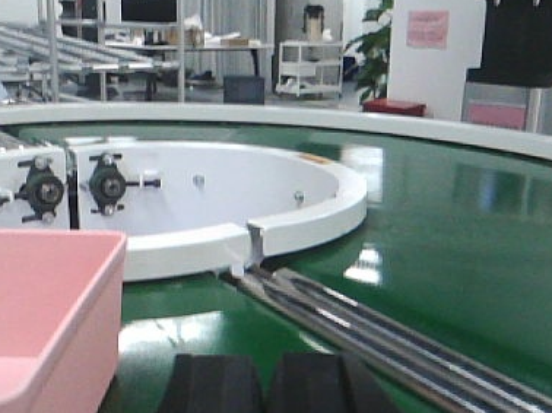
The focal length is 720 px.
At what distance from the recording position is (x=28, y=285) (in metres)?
0.53

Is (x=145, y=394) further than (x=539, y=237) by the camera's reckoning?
No

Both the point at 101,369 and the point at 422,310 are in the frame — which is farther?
the point at 422,310

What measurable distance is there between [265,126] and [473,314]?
104.1 cm

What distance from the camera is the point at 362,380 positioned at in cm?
11.0

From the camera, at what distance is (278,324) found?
617mm

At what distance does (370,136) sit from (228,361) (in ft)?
4.77

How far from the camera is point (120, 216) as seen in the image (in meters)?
1.18

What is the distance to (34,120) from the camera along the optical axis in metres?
1.56

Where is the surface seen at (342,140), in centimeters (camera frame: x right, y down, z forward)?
(13.5, -13.4, 147.4)

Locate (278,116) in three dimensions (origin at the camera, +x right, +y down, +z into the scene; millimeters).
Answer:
(4, -211, 1676)

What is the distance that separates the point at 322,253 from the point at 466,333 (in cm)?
22.9

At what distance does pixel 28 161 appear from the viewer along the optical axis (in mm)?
1093

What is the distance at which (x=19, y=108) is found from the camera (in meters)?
1.57

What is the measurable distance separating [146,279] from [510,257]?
0.40m

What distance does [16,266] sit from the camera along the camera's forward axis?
0.53 meters

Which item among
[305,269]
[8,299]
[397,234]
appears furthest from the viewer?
[397,234]

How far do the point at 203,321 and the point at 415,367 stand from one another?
0.18 meters

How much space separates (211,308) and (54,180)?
55.9 centimetres

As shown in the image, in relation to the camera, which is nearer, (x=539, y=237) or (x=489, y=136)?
(x=539, y=237)

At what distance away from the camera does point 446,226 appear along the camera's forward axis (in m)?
0.91

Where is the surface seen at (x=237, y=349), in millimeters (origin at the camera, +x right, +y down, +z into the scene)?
(-31, 114, 571)

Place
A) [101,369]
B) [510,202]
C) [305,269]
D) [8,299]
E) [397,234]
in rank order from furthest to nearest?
[510,202] > [397,234] > [305,269] > [8,299] > [101,369]
